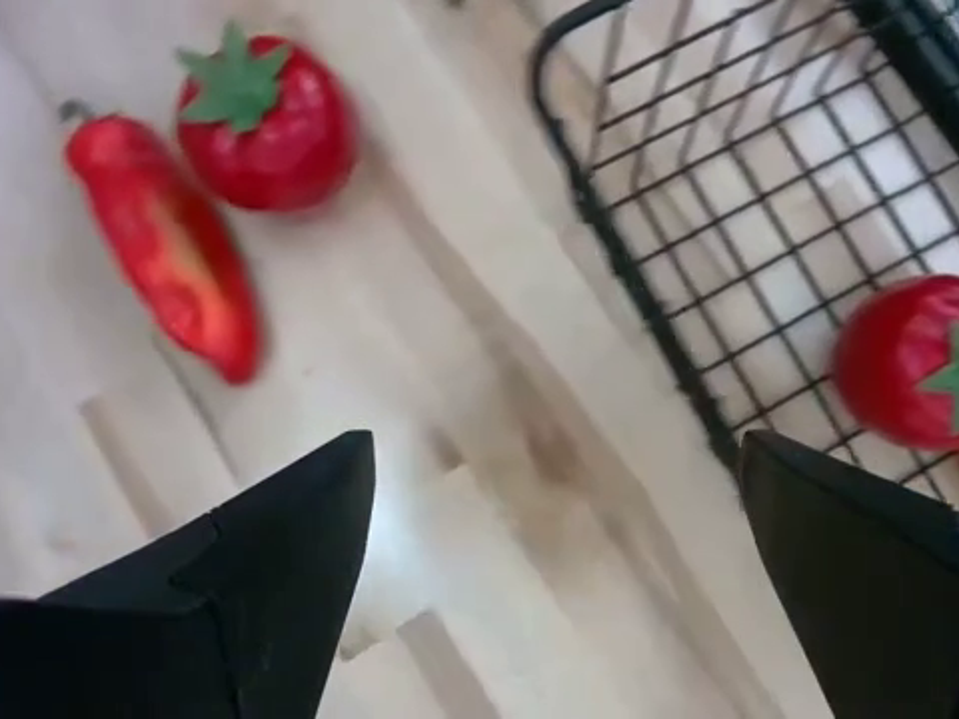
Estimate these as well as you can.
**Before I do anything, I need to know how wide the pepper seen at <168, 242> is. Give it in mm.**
Close to 45 mm.

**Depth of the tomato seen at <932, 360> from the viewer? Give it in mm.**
Maybe 232 mm.

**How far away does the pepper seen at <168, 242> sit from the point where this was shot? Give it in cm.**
About 25.9 cm from the camera.

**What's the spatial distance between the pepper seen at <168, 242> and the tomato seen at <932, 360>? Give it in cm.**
It comes to 29.3 cm.

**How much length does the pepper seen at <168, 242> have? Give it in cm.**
12.3 cm.

